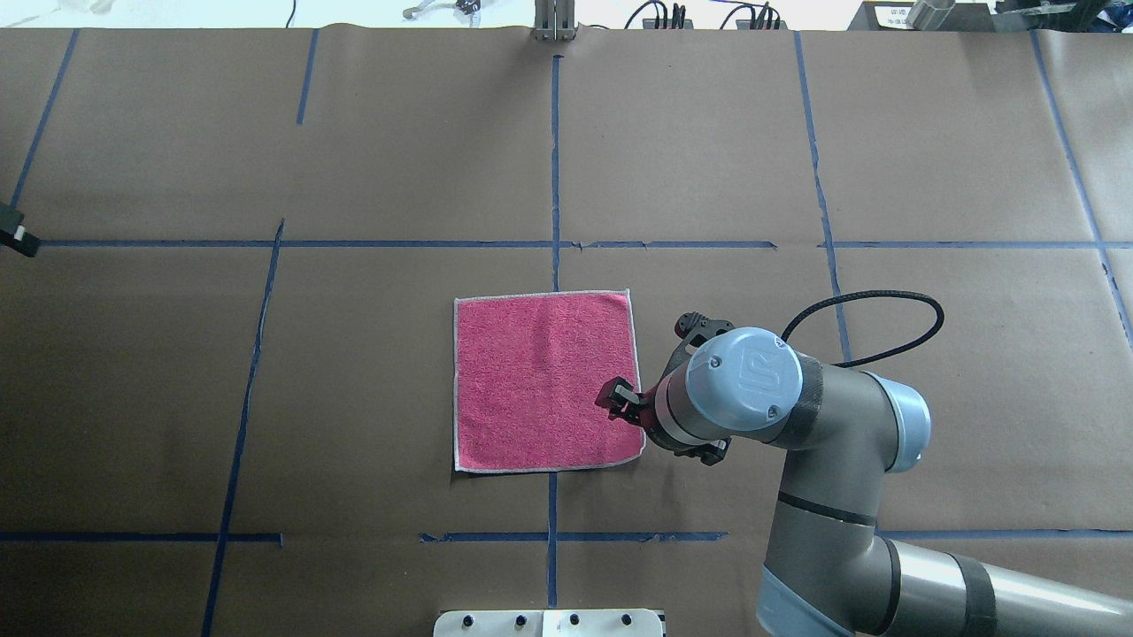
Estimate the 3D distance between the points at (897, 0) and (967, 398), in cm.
76.2
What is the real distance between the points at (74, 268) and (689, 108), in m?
0.936
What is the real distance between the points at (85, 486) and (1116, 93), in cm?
161.0
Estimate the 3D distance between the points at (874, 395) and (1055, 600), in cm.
19.5
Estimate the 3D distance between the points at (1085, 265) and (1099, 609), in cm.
63.3
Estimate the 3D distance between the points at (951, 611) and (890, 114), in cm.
78.8
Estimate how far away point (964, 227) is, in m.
0.911
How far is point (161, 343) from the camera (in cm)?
83.7
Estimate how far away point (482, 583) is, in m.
0.735
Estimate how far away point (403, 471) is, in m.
0.786
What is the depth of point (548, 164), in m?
0.945
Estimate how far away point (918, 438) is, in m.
0.482
